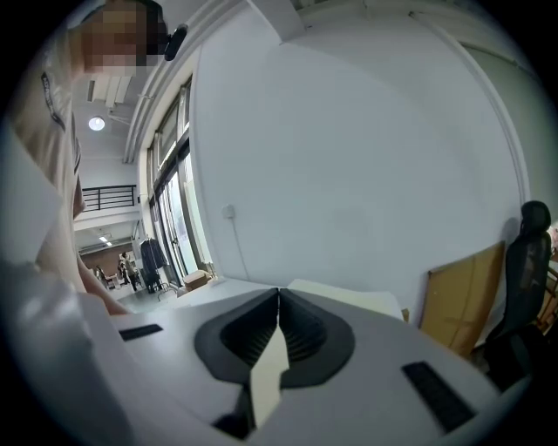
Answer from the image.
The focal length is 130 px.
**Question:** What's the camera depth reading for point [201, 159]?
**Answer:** The camera is 982 mm from point [201, 159].

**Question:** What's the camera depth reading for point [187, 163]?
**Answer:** The camera is 1741 mm from point [187, 163].

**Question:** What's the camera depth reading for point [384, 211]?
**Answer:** The camera is 469 mm from point [384, 211].

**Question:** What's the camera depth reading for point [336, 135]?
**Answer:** The camera is 509 mm from point [336, 135].

